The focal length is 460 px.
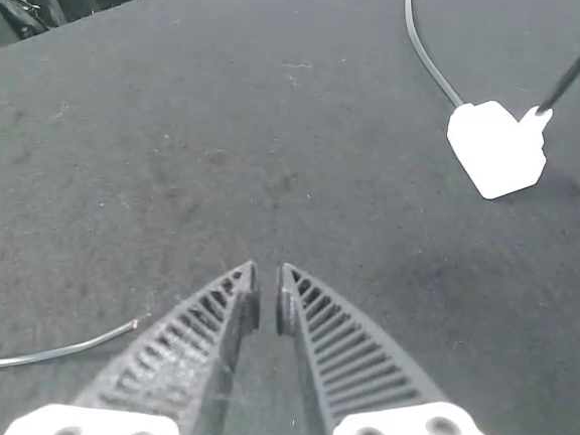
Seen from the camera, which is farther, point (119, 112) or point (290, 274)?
point (119, 112)

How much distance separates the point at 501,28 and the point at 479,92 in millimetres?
66

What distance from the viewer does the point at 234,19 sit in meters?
0.355

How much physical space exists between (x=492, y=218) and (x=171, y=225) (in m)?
0.172

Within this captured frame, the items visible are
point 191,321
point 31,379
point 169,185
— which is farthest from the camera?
point 169,185

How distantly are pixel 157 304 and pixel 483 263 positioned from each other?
0.532 ft

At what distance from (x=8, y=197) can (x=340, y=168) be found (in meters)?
0.213

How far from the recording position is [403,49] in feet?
1.013

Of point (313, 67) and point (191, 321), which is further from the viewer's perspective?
point (313, 67)

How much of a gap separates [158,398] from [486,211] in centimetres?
19.5

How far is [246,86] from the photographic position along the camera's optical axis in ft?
1.025

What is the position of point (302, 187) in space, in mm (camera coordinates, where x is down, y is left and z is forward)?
(-17, -7, 259)

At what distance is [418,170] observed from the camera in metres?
0.252

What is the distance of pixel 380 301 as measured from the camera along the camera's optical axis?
215 mm

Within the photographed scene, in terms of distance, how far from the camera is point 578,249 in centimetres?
21.3

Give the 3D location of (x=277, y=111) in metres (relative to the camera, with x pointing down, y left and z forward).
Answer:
(-0.069, 0.008, 0.294)

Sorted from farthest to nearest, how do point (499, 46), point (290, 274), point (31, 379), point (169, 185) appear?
1. point (499, 46)
2. point (169, 185)
3. point (31, 379)
4. point (290, 274)

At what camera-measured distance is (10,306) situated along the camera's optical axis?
0.251 metres

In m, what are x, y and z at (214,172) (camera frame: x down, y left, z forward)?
(-0.027, 0.045, 0.276)

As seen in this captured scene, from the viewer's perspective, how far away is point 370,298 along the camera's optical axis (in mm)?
217

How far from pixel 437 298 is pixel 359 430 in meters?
0.145

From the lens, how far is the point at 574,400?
0.180 metres

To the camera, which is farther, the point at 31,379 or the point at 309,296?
the point at 31,379
